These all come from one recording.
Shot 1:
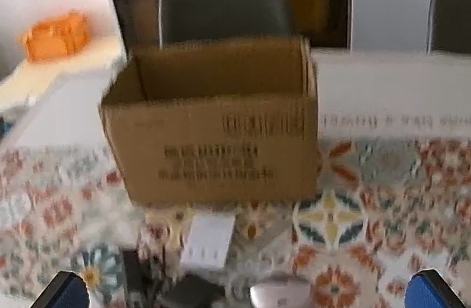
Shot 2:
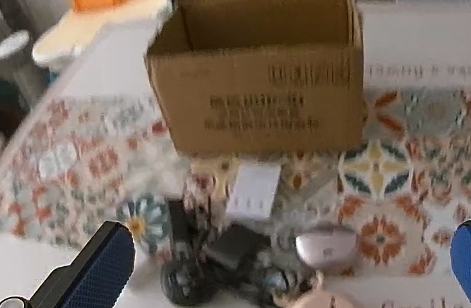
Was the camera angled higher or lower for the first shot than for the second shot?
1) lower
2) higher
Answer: 2
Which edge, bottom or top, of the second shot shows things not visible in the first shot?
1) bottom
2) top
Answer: 1
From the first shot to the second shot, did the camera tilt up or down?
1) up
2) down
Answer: 2
